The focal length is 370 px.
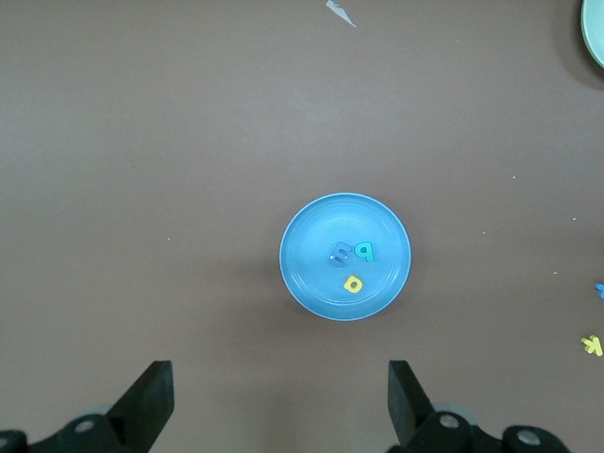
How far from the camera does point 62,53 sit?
55.0 centimetres

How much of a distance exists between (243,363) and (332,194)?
0.318m

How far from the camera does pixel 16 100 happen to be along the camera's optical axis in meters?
0.564

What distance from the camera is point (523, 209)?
0.553 meters

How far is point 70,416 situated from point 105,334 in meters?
0.170

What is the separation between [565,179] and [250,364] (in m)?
0.572

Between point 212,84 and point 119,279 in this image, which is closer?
point 212,84

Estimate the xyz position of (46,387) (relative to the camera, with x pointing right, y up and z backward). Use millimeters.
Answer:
(-451, -274, -633)

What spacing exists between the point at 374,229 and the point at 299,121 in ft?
0.654

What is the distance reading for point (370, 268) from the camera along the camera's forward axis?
569 mm

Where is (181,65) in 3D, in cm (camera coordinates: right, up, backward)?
(-18.5, 24.8, -54.5)

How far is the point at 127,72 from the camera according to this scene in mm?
550

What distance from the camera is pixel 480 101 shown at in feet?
1.748

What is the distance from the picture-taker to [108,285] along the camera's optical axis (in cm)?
60.2

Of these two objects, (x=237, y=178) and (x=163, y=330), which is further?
(x=163, y=330)

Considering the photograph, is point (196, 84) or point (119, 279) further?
point (119, 279)

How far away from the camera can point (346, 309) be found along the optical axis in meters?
0.570
